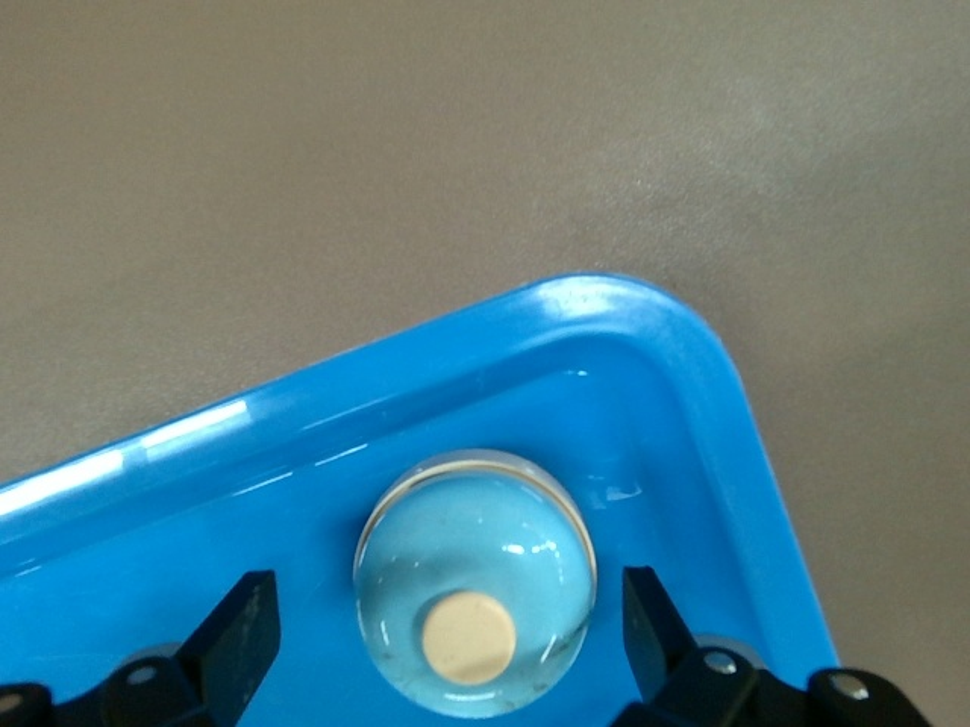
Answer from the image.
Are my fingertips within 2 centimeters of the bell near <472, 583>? No
